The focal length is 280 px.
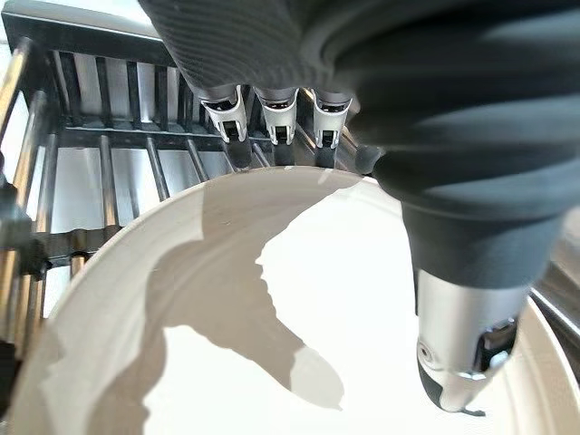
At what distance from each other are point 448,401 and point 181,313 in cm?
11.1

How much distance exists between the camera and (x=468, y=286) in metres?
0.061

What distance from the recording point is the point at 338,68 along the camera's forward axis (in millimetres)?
58

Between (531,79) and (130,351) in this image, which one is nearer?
(531,79)

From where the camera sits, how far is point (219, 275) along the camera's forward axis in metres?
0.147

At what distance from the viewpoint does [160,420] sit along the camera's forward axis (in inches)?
4.24

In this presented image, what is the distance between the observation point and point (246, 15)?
0.059m

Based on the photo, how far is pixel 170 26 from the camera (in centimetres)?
6.8

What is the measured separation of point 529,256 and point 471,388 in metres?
0.042

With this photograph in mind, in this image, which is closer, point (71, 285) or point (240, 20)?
point (240, 20)

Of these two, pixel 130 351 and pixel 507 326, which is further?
pixel 130 351

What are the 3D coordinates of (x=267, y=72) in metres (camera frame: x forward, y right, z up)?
(0.077, -0.008, 0.044)

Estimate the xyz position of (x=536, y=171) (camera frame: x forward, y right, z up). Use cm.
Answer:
(4.7, 3.9, 1.0)

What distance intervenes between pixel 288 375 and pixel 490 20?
13.7cm

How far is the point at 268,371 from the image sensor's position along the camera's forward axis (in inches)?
5.15

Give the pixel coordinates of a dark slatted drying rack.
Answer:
[110,136]

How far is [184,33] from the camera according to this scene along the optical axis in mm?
69
